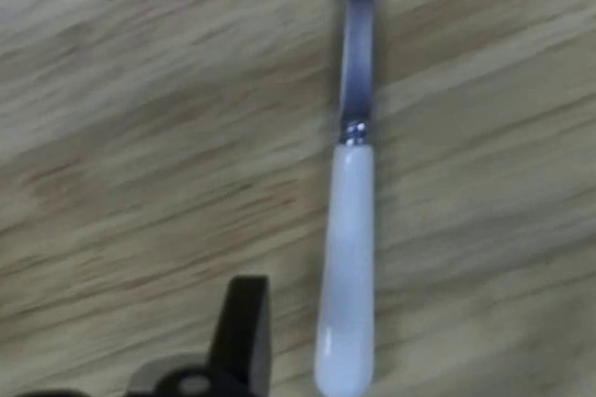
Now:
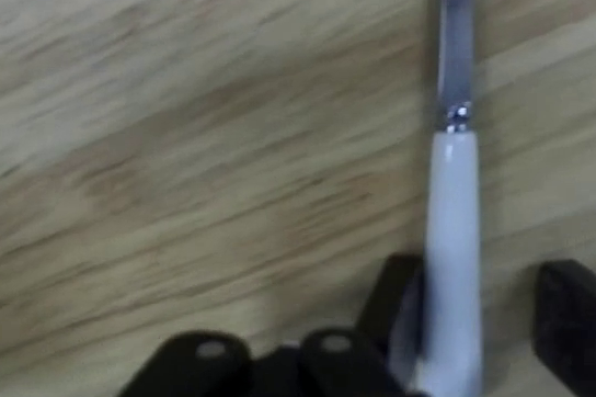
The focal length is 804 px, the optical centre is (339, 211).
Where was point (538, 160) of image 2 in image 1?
[444, 172]
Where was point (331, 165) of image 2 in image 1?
[258, 172]
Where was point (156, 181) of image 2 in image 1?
[98, 183]
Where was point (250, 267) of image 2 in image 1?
[184, 263]
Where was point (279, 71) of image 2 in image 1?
[211, 87]
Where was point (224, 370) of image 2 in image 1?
on the gripper
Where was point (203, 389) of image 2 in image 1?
on the gripper
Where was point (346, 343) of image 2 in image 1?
on the gripper
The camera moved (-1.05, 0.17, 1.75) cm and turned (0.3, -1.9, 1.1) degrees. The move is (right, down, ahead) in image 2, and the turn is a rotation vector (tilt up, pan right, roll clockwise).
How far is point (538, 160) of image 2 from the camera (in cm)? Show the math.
Same point in image 1: (444, 172)
Lens distortion: small
Without the rotation = (444, 172) rotated by (-0.3, 1.9, -1.1) degrees = (470, 174)
Disparity in x = 470 - 538 = -68 px
Pixels from centre = 470 - 339 = 131 px
Depth = (focal length * move right - pixels from centre * move ahead) / disparity = (804 * (-1.05) - 131 * 1.75) / (-68) = (-844.2 - 229.25) / (-68) = -1073.45 / (-68) = 15.8 cm
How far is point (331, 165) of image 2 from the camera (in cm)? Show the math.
Same point in image 1: (258, 172)
Lens distortion: small
Without the rotation = (258, 172) rotated by (-0.3, 1.9, -1.1) degrees = (284, 178)
Disparity in x = 284 - 331 = -47 px
Pixels from centre = 284 - 339 = -55 px
Depth = (focal length * move right - pixels from centre * move ahead) / disparity = (804 * (-1.05) - (-55) * 1.75) / (-47) = (-844.2 - (-96.25)) / (-47) = -747.95 / (-47) = 15.9 cm
